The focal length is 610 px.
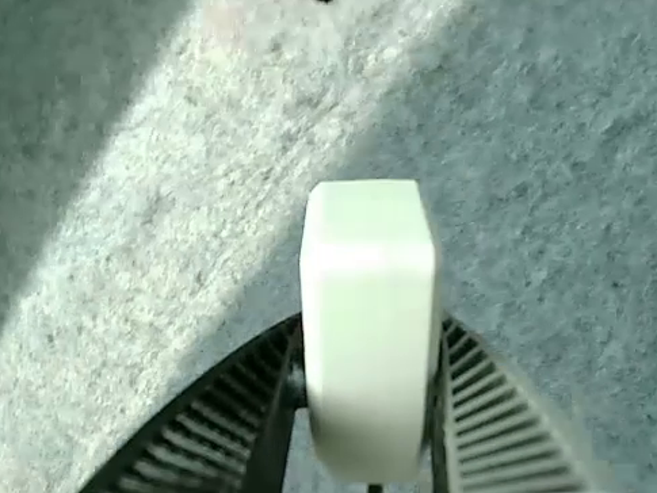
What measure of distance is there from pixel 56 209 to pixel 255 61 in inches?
4.28

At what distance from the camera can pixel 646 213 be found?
223 mm

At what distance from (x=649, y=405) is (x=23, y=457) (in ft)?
0.93

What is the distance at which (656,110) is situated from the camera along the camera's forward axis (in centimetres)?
21.4

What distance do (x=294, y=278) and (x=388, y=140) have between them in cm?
6.9

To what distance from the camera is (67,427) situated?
0.966ft

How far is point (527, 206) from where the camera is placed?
230 millimetres

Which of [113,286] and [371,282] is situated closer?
[371,282]

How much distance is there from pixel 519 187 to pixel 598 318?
0.200 feet

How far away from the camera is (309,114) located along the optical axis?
236 mm

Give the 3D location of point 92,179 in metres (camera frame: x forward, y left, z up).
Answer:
(0.261, 0.098, 0.028)

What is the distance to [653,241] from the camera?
0.739 feet

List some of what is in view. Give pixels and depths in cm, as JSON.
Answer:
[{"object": "white block", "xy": [367, 285], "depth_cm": 9.8}]

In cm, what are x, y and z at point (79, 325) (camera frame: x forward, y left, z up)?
(28.0, 11.1, -3.5)

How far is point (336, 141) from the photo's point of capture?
0.778 feet

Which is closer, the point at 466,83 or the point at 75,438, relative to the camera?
the point at 466,83

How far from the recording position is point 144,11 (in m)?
0.24
